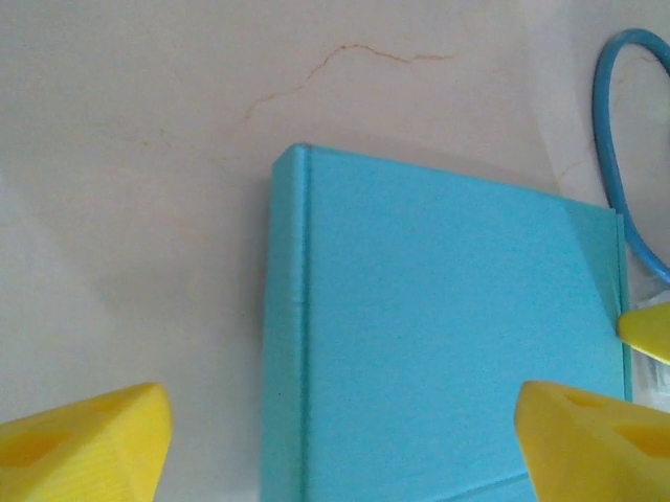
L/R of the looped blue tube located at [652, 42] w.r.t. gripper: right
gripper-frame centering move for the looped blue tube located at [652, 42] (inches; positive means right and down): (9, -3)
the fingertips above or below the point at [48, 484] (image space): above
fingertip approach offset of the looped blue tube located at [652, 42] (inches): 11
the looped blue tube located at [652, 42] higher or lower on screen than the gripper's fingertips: higher
